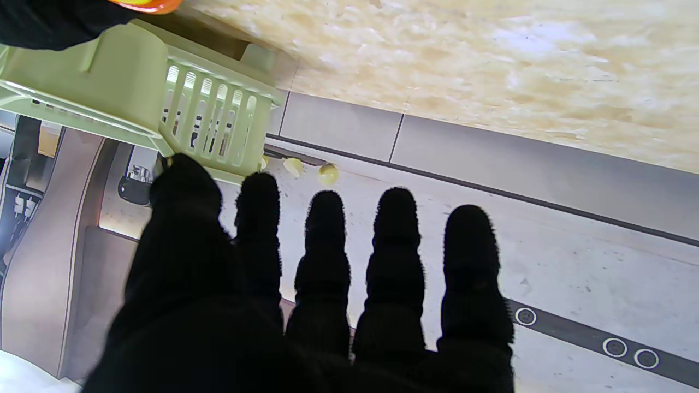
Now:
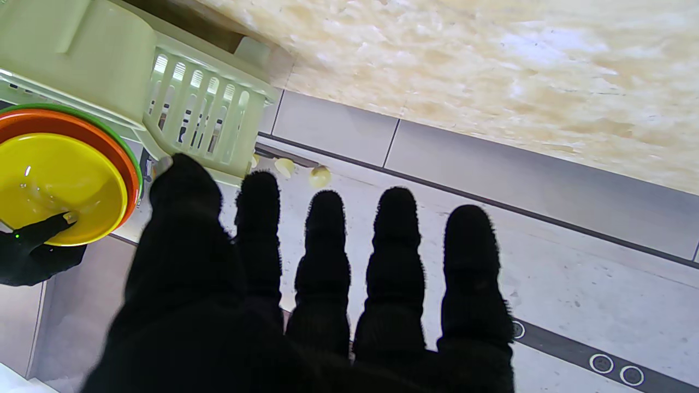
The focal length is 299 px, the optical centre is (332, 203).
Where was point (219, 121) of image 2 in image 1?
[229, 125]
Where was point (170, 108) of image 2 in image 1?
[182, 115]
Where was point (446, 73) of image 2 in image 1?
[444, 68]
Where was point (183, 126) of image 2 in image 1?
[195, 132]
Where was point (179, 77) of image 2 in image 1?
[190, 86]
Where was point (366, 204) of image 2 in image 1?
[374, 199]
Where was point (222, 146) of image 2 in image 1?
[233, 148]
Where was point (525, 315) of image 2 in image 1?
[536, 302]
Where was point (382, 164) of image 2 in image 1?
[388, 159]
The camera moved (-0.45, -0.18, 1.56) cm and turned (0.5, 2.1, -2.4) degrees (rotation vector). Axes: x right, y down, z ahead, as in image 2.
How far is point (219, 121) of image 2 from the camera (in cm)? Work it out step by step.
Same point in image 1: (229, 125)
Lens distortion: small
Corrected for the turn = (229, 125) rotated by (-0.5, -2.1, 2.4) degrees = (220, 122)
Disparity in x = 220 - 219 = 1 px, too small to triangulate
Depth by eye ≈ 39.0 cm
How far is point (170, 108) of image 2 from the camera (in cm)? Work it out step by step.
Same point in image 1: (182, 115)
Lens distortion: small
Corrected for the turn = (182, 115) rotated by (-0.5, -2.1, 2.4) degrees = (172, 110)
Disparity in x = 172 - 170 = 2 px, too small to triangulate
Depth by eye ≈ 35.3 cm
